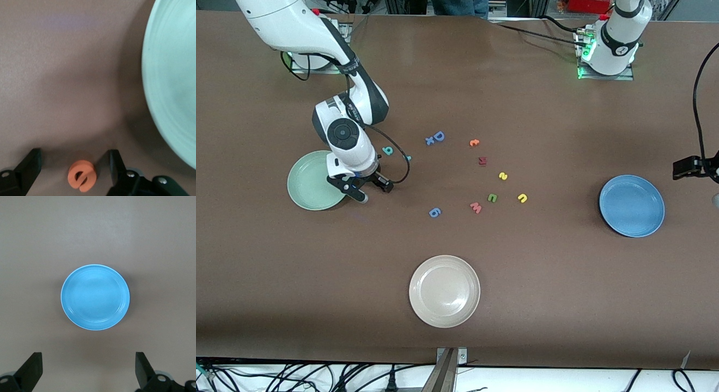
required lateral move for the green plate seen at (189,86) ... right
